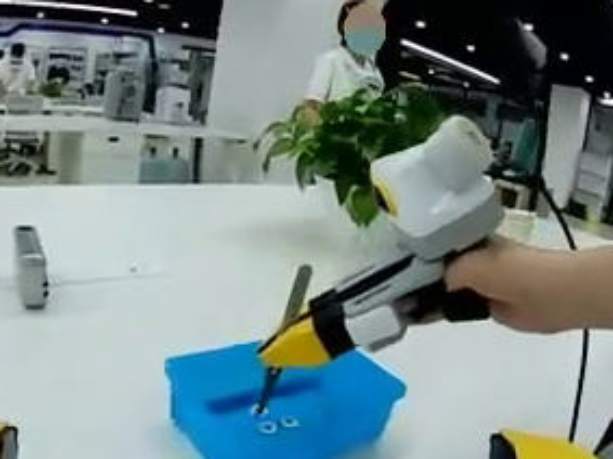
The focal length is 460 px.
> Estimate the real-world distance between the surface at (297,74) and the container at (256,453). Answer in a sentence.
The actual distance between the surface at (297,74) and the container at (256,453) is close to 295.1 cm.
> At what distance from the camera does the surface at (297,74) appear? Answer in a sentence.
The camera sees the surface at (297,74) at a depth of 296.5 cm.
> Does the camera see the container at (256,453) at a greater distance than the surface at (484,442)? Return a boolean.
False
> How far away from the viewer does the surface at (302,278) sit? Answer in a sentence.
The z-distance from the camera to the surface at (302,278) is 30.2 cm.
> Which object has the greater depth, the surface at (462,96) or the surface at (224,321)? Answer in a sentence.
Between the surface at (462,96) and the surface at (224,321), the object deeper in the scene is the surface at (462,96).
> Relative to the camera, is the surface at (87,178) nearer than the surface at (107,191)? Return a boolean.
False
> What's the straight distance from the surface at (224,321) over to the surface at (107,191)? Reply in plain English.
Straight-line distance, the surface at (224,321) to the surface at (107,191): 65.9 cm.
